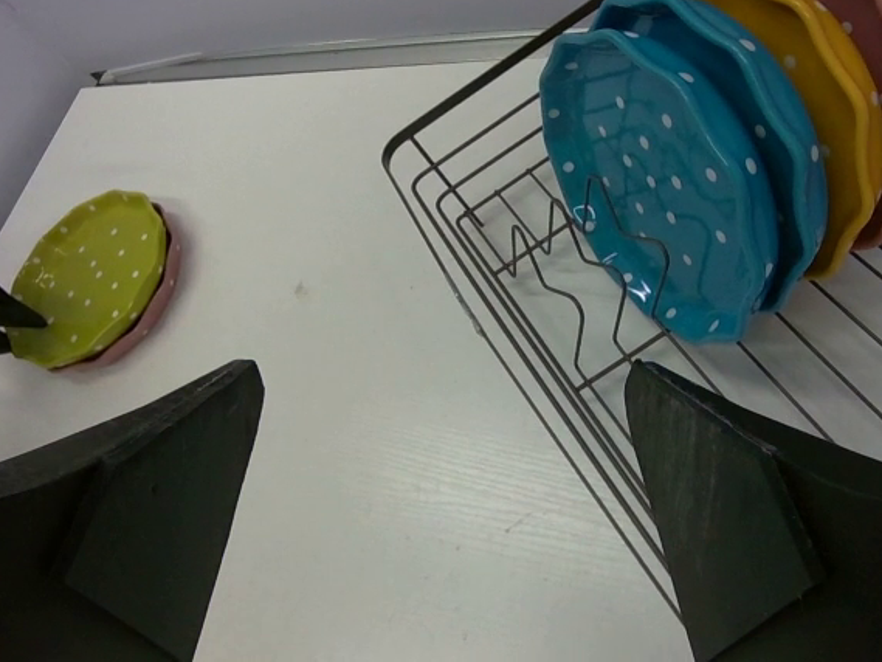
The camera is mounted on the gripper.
After spinning the image a full circle, would the orange plate at pixel (x=847, y=90) lie left or right of centre? Return JSON. Answer: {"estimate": "right"}
Dragging the orange plate at pixel (x=847, y=90) to the left in the image: away from the centre or toward the centre? Return JSON. Answer: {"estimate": "toward the centre"}
